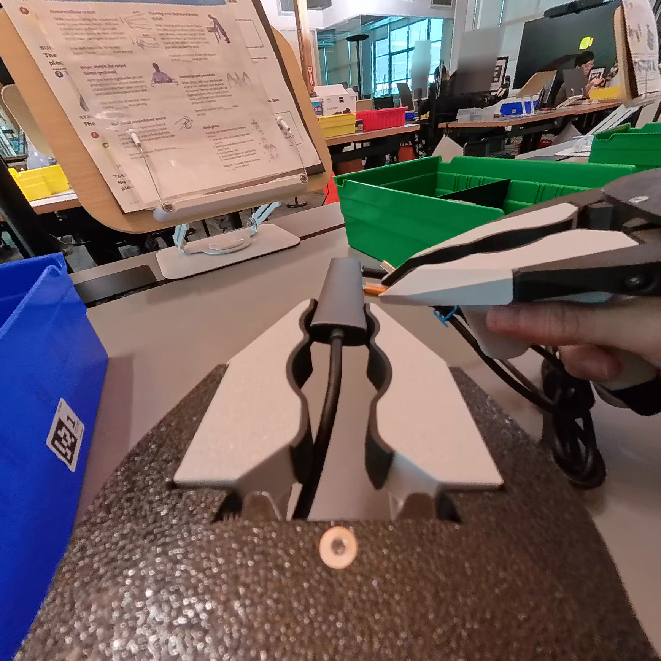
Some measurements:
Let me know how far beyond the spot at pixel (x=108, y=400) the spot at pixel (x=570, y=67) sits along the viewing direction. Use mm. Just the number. 3192
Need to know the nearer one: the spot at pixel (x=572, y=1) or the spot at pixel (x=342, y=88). spot at pixel (x=342, y=88)
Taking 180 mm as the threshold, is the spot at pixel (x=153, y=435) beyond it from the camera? No
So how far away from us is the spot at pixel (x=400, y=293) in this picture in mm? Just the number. 156
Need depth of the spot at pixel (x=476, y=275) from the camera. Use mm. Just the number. 131
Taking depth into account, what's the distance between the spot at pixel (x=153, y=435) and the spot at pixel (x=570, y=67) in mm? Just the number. 5324
